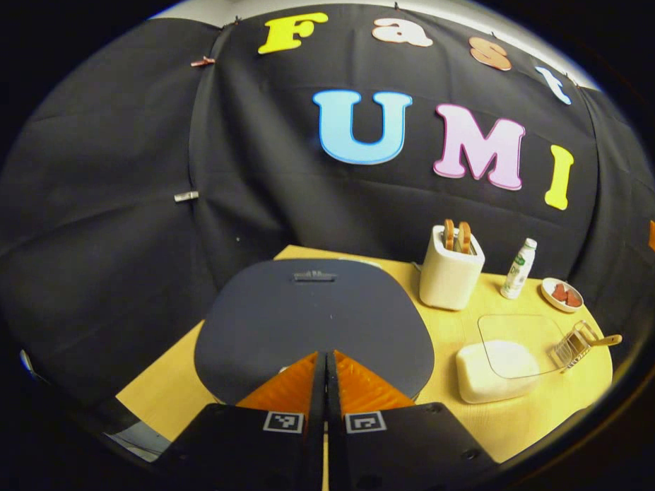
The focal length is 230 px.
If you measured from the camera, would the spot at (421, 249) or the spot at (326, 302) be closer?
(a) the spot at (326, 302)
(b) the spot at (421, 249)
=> a
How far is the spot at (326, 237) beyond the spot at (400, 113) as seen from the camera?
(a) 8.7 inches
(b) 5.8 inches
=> a
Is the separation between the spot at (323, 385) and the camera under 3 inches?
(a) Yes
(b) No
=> b
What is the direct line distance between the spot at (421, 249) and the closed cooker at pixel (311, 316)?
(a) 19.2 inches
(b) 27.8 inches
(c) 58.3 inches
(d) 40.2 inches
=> b
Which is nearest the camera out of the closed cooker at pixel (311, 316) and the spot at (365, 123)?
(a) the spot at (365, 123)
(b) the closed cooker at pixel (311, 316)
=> b
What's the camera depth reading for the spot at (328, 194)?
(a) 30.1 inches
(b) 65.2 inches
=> a
